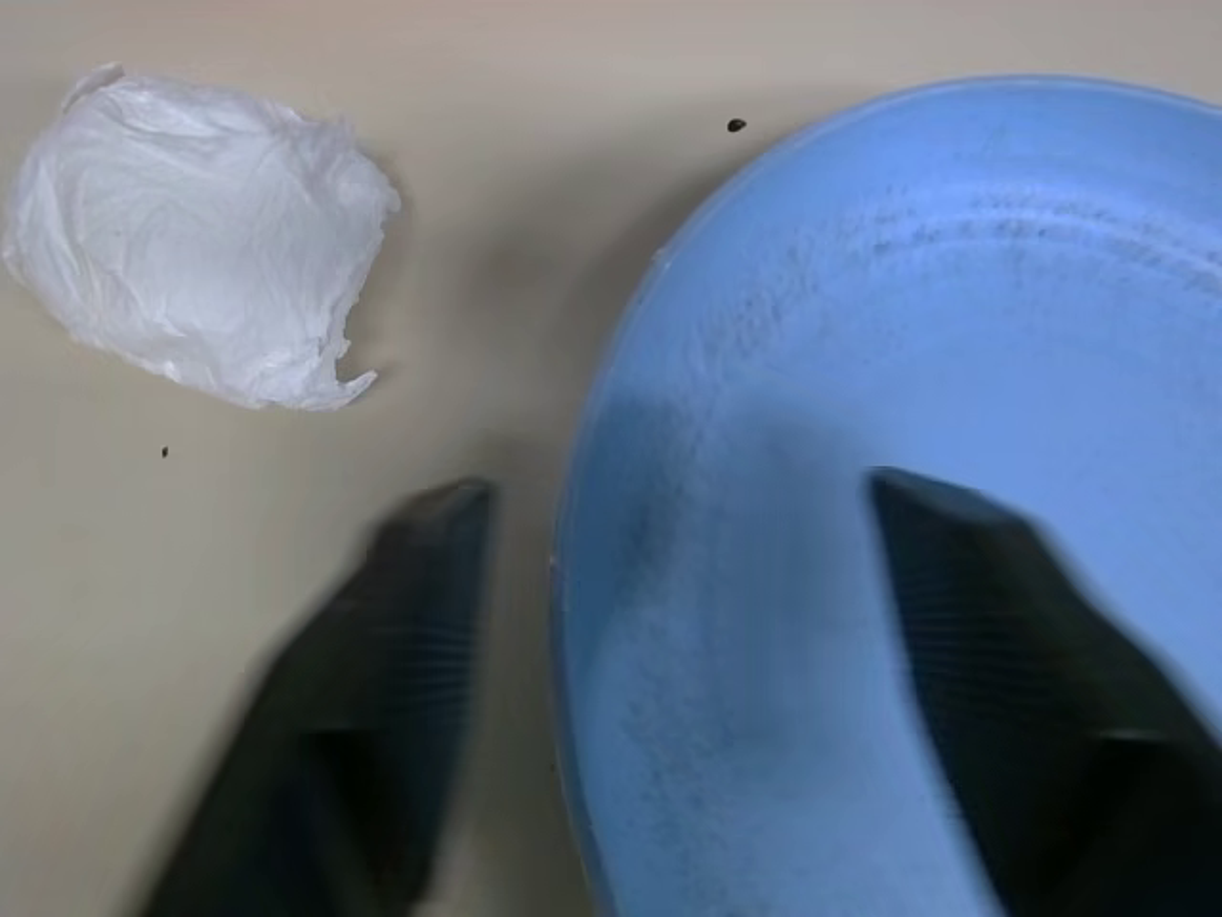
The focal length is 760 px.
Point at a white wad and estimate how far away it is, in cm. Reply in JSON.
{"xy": [189, 232], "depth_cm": 12.2}
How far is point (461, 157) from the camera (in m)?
0.160
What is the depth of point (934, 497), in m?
0.088
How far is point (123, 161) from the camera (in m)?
0.122
